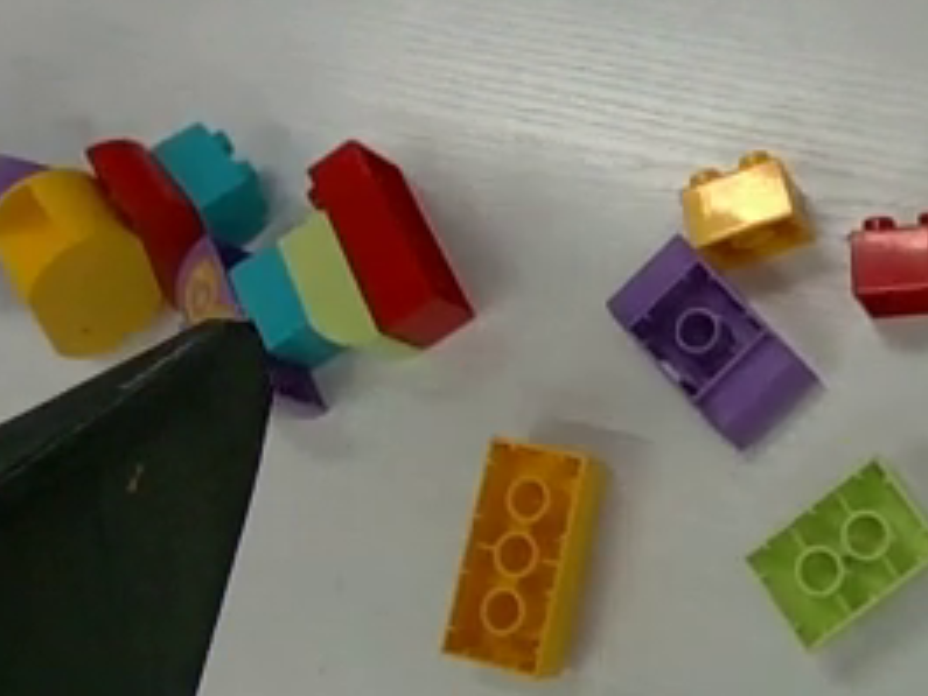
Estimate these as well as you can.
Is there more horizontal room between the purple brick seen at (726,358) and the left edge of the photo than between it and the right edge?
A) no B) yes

B)

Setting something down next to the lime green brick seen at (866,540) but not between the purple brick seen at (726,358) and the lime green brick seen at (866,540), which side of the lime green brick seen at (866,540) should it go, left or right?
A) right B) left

A)

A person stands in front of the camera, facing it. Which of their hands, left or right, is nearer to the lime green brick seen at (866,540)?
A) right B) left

B)

